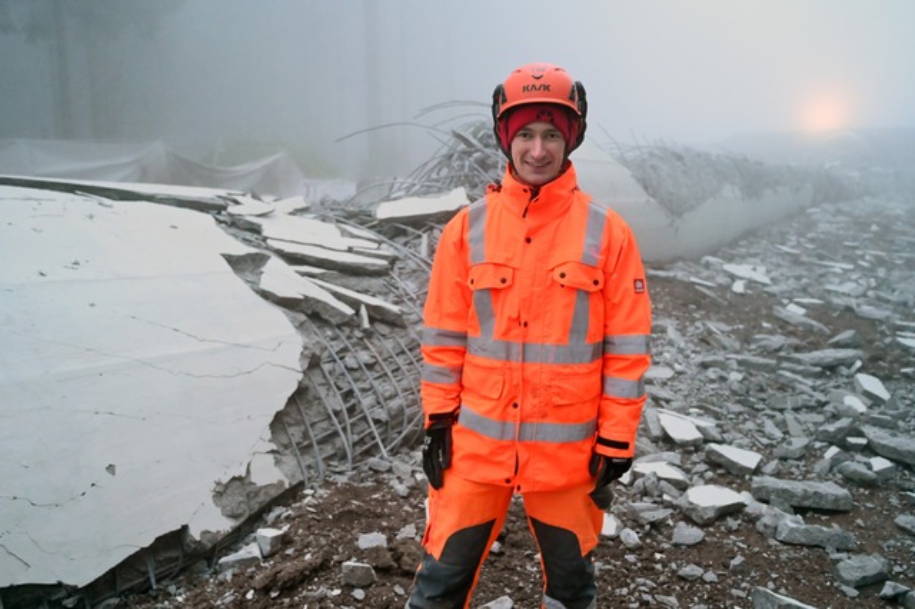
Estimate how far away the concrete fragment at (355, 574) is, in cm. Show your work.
Opposite edges: (340, 574), (375, 574)
Physical span ≈ 16.0 cm
Apparent span = 375 − 340 = 35 px
Focal length ≈ 620 px
Depth = focal length × physical span ÷ apparent span = 620 × 16.0 ÷ 35 = 283.4 cm
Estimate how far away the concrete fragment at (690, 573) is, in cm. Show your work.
Opposite edges: (678, 569), (703, 575)
Physical span ≈ 12.6 cm
Apparent span = √((703 − 678)² + (575 − 569)²) = 26 px
Depth = focal length × physical span ÷ apparent span = 620 × 12.6 ÷ 26 = 300.5 cm
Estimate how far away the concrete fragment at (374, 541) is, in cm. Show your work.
Opposite edges: (356, 542), (387, 539)
Physical span ≈ 15.4 cm
Apparent span = √((387 − 356)² + (542 − 539)²) = 31 px
Depth = focal length × physical span ÷ apparent span = 620 × 15.4 ÷ 31 = 308.0 cm
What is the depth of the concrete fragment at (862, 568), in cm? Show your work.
Opposite edges: (836, 574), (889, 565)
Physical span ≈ 26.9 cm
Apparent span = √((889 − 836)² + (574 − 565)²) = 54 px
Depth = focal length × physical span ÷ apparent span = 620 × 26.9 ÷ 54 = 308.9 cm
